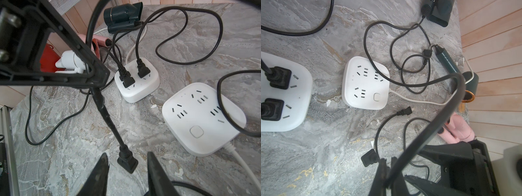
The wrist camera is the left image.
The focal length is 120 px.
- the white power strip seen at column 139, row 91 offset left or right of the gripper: right by 2 cm
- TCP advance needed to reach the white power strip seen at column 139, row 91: 17 cm
